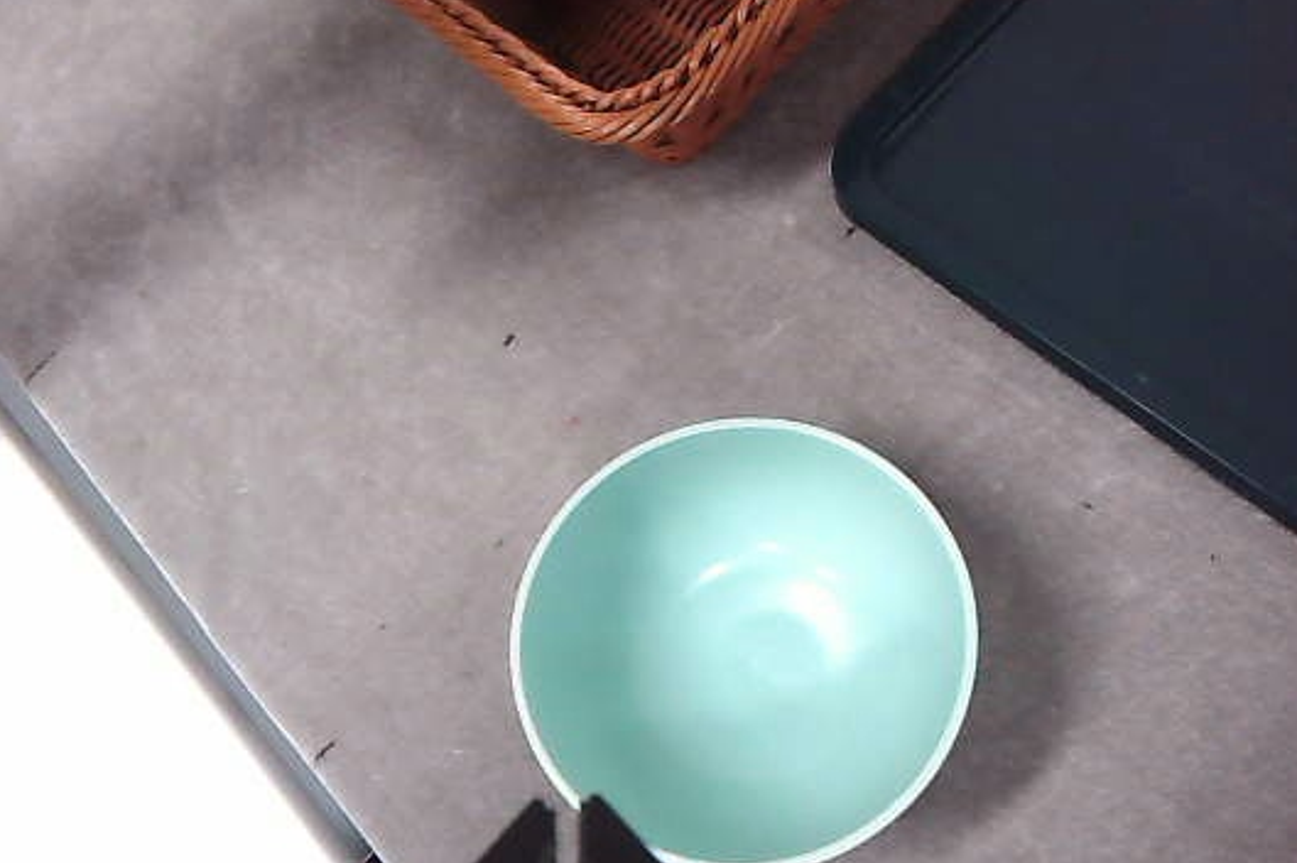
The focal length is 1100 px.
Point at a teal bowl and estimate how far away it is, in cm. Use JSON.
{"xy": [746, 628], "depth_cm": 32.9}
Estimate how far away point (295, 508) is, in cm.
40.5
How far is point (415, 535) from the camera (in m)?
0.385
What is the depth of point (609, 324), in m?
0.386
